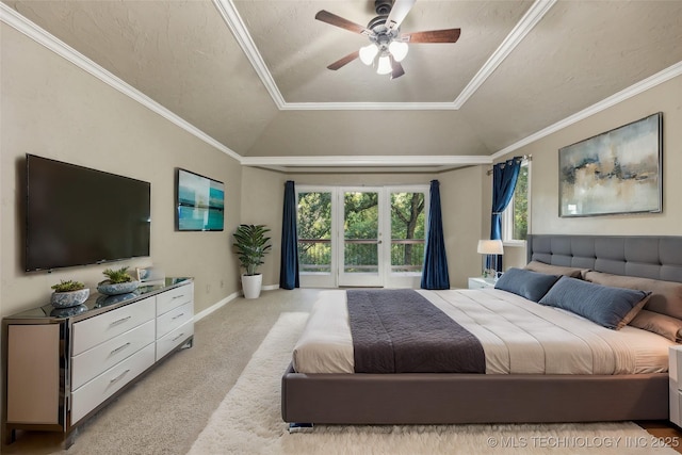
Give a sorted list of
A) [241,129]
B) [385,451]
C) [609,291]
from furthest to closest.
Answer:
[241,129] → [609,291] → [385,451]

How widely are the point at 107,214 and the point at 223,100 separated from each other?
6.15 ft

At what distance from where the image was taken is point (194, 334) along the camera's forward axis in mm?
3254

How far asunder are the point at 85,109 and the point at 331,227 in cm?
409

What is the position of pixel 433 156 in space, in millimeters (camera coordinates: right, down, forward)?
(1589, -1231, 4777)

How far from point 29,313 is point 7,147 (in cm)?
99

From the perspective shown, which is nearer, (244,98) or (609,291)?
(609,291)

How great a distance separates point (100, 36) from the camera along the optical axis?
2.05 metres

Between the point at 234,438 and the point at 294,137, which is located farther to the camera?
the point at 294,137

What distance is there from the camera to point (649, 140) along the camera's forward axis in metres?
2.29

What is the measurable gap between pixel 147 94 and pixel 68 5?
3.01 feet

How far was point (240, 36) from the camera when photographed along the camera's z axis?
249cm

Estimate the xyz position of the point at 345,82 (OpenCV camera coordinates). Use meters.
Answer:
(0.06, -1.75, 3.34)

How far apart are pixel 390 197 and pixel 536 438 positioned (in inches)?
173

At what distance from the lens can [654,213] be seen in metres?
2.26

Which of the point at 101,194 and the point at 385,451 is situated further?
the point at 101,194

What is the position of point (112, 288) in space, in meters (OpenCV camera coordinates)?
(-1.64, 0.44, 1.99)

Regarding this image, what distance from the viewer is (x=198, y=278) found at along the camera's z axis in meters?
3.75

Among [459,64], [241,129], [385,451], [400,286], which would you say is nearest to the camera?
[385,451]

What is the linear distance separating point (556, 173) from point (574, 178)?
0.32m

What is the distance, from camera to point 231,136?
4.21m

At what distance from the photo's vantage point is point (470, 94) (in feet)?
11.6

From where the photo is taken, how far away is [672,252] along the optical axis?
6.79 ft
